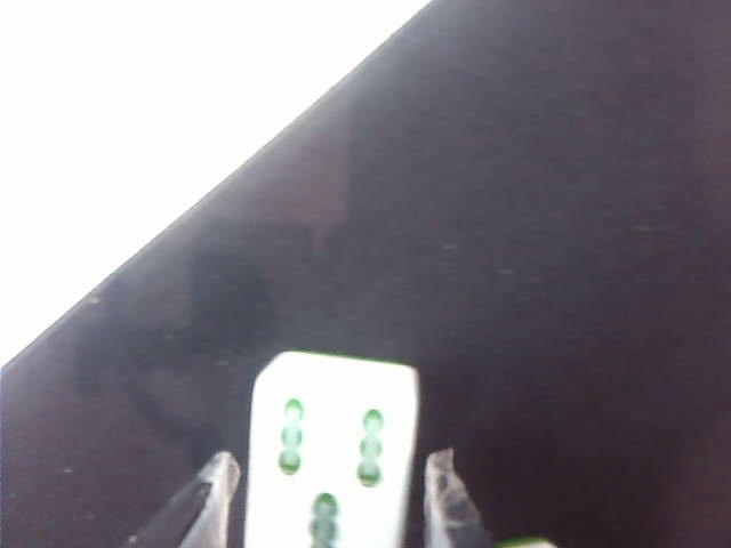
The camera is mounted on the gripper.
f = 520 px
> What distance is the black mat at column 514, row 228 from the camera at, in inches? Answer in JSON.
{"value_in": 4.7}
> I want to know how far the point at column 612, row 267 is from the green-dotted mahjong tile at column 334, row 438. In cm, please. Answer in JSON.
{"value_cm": 7.3}
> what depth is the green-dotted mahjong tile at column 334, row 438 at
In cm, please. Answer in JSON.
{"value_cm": 10.7}
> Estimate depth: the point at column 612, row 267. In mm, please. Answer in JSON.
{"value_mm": 119}
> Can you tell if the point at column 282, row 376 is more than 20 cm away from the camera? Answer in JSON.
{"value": false}
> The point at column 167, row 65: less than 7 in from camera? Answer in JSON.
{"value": true}
